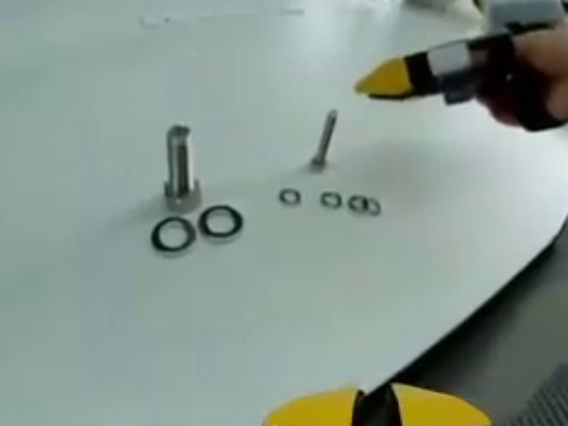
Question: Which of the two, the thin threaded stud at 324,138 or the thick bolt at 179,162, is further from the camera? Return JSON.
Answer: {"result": "thin threaded stud"}

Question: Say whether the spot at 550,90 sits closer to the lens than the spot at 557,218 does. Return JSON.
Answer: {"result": true}

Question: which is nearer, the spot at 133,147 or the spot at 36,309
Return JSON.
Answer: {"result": "spot at 36,309"}

